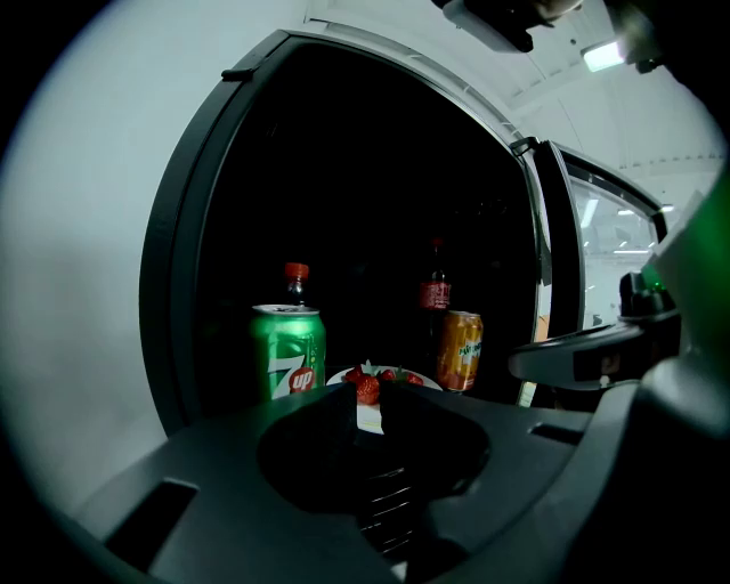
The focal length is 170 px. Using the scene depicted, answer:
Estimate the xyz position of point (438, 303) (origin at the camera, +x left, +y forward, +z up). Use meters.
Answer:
(-0.118, 0.269, -0.018)

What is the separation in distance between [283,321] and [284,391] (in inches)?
1.96

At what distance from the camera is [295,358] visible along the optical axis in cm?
10.7

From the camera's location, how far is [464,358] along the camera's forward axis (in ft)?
0.682

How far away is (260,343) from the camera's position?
10.0 centimetres

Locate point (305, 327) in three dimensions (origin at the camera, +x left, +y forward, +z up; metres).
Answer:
(0.042, 0.115, -0.024)

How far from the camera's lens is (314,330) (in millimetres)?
120

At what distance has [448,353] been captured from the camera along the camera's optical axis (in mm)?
221

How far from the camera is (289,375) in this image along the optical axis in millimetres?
104

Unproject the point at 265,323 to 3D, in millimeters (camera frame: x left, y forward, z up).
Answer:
(67, 103, -20)

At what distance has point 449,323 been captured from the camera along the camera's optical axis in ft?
0.741

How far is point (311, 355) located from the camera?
0.379ft

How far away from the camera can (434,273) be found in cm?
28.7
